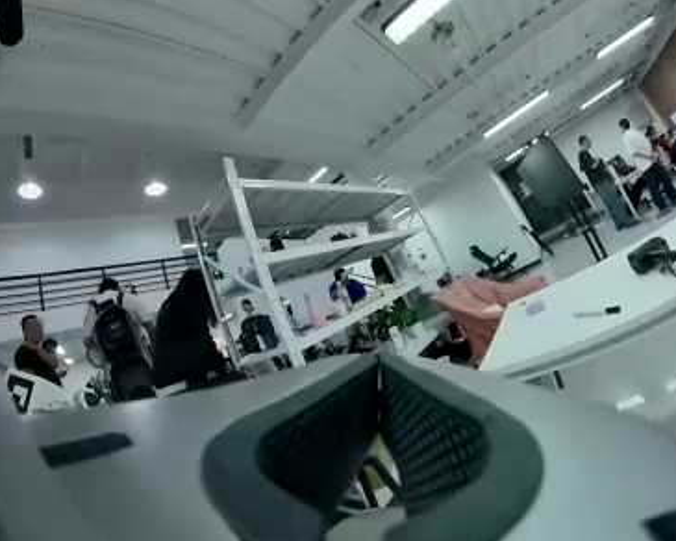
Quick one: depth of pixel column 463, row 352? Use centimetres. 238.9 centimetres
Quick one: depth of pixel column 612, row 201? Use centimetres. 321.3 centimetres
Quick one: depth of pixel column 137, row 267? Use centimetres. 617.7 centimetres
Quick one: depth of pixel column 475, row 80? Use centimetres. 236.9 centimetres
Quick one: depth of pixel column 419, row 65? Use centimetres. 226.4 centimetres
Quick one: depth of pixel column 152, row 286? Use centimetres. 638.8 centimetres
